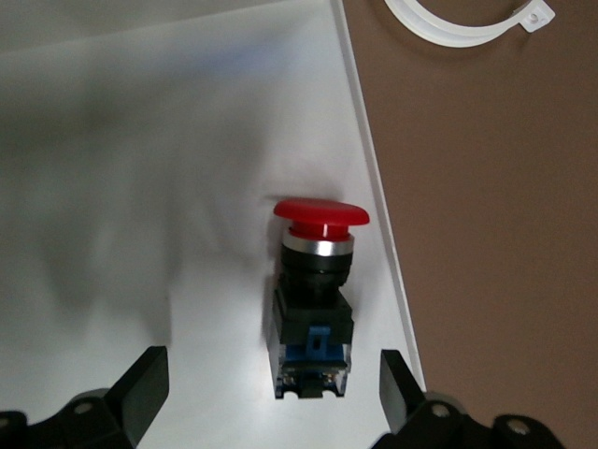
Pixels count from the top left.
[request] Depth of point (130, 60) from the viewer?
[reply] 153 millimeters
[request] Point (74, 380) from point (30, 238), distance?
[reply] 67 millimeters
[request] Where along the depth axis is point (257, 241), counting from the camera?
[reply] 171 millimeters
